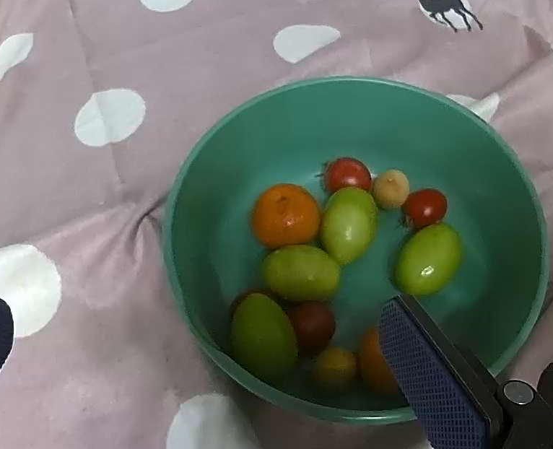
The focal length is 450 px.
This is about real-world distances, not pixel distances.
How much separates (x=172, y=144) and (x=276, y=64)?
0.128 m

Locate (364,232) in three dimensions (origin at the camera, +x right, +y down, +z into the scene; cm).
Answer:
(5.5, 0.6, 27.2)

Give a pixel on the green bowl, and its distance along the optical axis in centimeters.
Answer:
[201,253], 26.0 centimeters

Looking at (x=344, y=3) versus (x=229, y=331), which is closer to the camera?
(x=229, y=331)

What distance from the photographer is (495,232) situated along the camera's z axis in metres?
0.258

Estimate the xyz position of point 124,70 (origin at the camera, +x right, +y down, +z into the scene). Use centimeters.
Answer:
(-14.6, -15.0, 39.6)

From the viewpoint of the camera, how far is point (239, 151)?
27.3cm

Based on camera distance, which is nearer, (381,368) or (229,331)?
(381,368)

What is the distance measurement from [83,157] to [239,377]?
24.9cm

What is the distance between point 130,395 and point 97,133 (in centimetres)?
22.8

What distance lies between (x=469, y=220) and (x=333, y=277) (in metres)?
0.107

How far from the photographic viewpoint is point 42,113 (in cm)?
36.8

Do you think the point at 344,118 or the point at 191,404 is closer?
the point at 191,404

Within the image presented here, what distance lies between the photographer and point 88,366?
0.251m

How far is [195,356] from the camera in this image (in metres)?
0.226

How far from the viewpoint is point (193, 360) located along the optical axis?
0.225m

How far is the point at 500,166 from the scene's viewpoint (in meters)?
0.245

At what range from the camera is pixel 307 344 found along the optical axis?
24.2 centimetres
